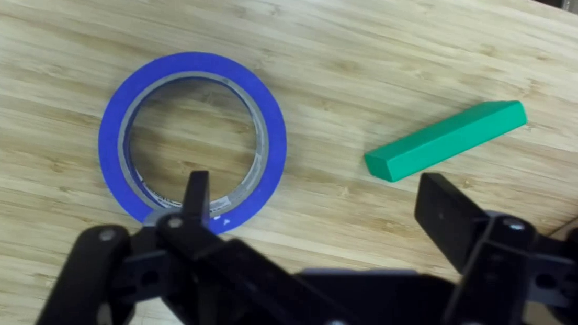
Lengthwise, the green block at column 446, row 141 comes in at around 4 inches.
The green block at column 446, row 141 is at a depth of 9 inches.
